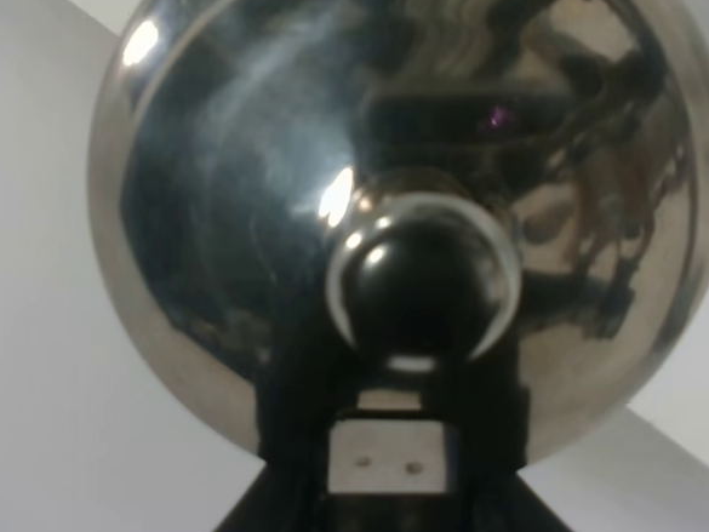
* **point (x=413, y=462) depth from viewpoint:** 0.10 meters
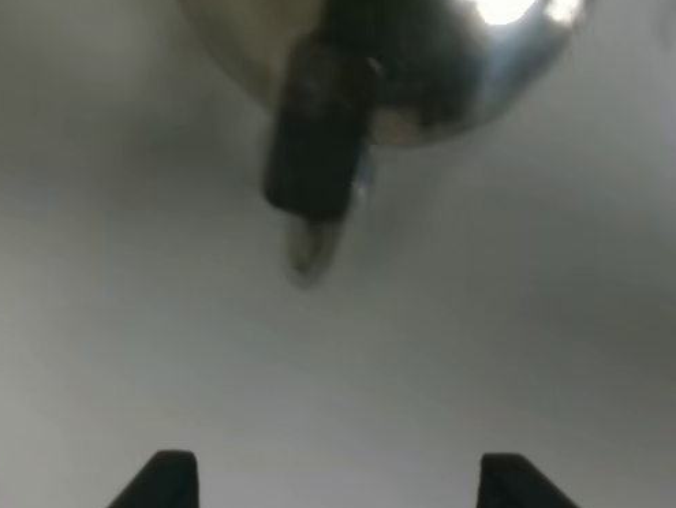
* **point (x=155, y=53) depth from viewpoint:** 0.21 meters
